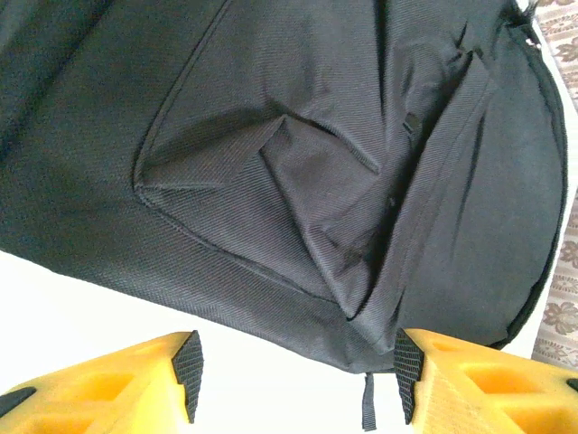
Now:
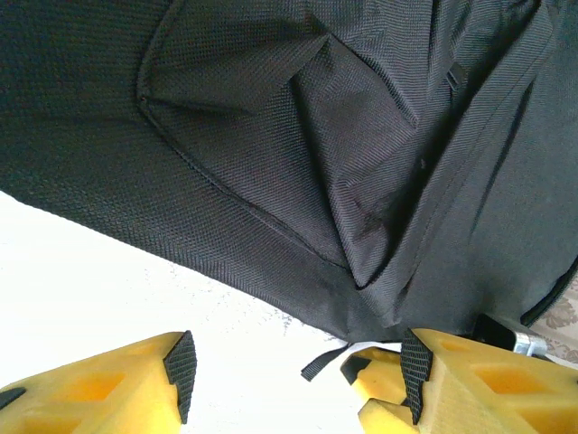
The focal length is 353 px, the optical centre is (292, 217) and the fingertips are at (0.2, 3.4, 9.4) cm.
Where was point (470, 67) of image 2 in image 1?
[423, 114]
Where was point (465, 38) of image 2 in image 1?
[414, 92]
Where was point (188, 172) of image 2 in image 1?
[178, 237]
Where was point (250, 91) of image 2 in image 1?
[221, 170]
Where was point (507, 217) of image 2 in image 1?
[479, 239]
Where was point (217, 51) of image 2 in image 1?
[195, 143]
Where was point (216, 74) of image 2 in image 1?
[195, 161]
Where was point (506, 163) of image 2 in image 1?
[472, 189]
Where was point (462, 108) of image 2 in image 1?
[420, 150]
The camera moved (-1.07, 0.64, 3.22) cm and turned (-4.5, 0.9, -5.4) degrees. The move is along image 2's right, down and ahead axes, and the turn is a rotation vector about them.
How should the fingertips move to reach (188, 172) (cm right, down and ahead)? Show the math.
Same point in image 1: (178, 237)
Lens distortion: small
Corrected for the turn = (178, 237) rotated by (4.5, -0.9, 5.4) degrees = (172, 198)
Shift in y = 198 − 172 = 26 px
Pixels from centre = 198 − 217 = -19 px
Depth = (focal length × move down − pixels from centre × move ahead) ÷ shift = (353 × 0.64 − (-19) × 3.22) ÷ 26 = (225.92 − (-61.18)) ÷ 26 = 287.1 ÷ 26 = 11.0 cm
Right of the camera = (x − centre x) × depth ÷ focal length = (188 − 292) × 11.0 ÷ 353 = -3.2 cm
Down from the camera = (y − centre y) × depth ÷ focal length = (172 − 217) × 11.0 ÷ 353 = -1.4 cm
From the fingertips = (right, down, depth) − fingertips = (-3.2, -1.4, 11.0) − (0.2, 3.4, 9.4) = (-3.4, -4.8, 1.6) cm
Is that point where the fingertips would close? no
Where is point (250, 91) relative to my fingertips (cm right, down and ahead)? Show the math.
Same point in image 1: (221, 170)
Lens distortion: small
Corrected for the turn = (221, 170) rotated by (4.5, -0.9, 5.4) degrees = (220, 134)
Shift in y = 134 − 91 = 43 px
Pixels from centre = 134 − 217 = -83 px
Depth = (focal length × move down − pixels from centre × move ahead) ÷ shift = (353 × 0.64 − (-83) × 3.22) ÷ 43 = (225.92 − (-267.26)) ÷ 43 = 493.18 ÷ 43 = 11.5 cm
Right of the camera = (x − centre x) × depth ÷ focal length = (250 − 292) × 11.5 ÷ 353 = -1.4 cm
Down from the camera = (y − centre y) × depth ÷ focal length = (91 − 217) × 11.5 ÷ 353 = -4.1 cm
From the fingertips = (right, down, depth) − fingertips = (-1.4, -4.1, 11.5) − (0.2, 3.4, 9.4) = (-1.6, -7.5, 2.1) cm
Is that point where the fingertips would close? no
